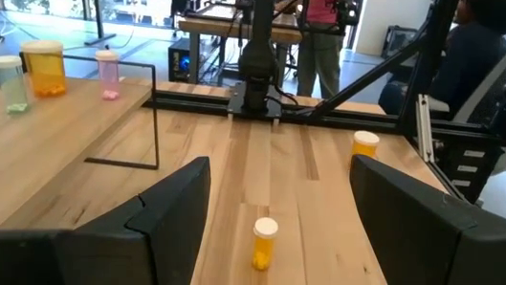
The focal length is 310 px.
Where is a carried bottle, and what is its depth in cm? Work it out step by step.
Pixel: (7, 63)
Opposite edges: (5, 55), (14, 113)
Size in pixels = √((14 - 5)² + (113 - 55)²) = 59 px
Real size ≈ 6.4 cm
Distance from the camera = focal length · real size / size in pixels = 310 · 6.4 / 59 = 33.6 cm
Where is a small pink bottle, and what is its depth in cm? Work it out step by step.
Pixel: (107, 56)
Opposite edges: (106, 50), (108, 99)
Size in pixels = √((108 - 106)² + (99 - 50)²) = 49 px
Real size ≈ 6.4 cm
Distance from the camera = focal length · real size / size in pixels = 310 · 6.4 / 49 = 40.5 cm
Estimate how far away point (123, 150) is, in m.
0.568
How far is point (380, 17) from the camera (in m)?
4.947
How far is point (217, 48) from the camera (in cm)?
320.6
